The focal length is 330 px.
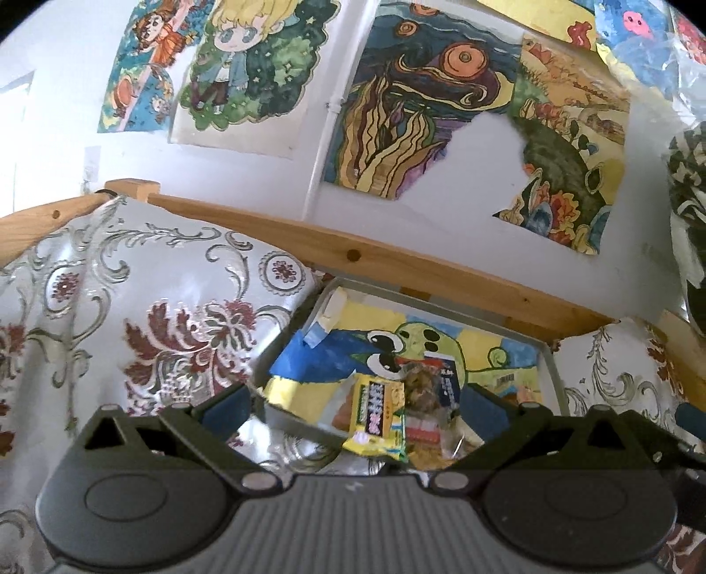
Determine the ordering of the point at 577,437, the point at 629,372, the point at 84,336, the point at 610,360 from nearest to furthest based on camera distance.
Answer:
the point at 577,437, the point at 84,336, the point at 629,372, the point at 610,360

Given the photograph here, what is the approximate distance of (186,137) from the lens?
489 mm

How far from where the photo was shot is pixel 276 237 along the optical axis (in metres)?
0.476

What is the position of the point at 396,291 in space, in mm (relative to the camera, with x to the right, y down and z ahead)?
(63, -22, 499)

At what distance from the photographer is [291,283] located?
16.14 inches

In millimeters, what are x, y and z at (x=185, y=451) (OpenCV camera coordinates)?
(-43, 37, 69)

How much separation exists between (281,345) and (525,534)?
33.9 centimetres

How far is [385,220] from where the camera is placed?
1.720ft

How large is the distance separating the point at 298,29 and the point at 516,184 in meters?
0.464

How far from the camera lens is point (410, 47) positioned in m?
0.409

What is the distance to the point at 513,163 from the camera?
466 mm

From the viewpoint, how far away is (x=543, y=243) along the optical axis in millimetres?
509

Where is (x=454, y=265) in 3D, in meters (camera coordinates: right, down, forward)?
(0.149, -0.062, 0.480)

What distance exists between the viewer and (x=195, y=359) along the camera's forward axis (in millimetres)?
299

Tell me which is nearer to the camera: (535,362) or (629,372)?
(629,372)

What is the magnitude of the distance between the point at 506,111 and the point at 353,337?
44.5cm

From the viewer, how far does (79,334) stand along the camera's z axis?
22.5 centimetres

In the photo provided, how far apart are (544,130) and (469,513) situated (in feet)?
1.950

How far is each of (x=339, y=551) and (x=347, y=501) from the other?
1.3cm

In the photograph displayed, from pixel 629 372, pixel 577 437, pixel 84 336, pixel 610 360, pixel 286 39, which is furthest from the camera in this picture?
pixel 286 39

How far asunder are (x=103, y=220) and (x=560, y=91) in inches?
29.00

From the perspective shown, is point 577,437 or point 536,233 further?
point 536,233

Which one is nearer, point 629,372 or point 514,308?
point 629,372
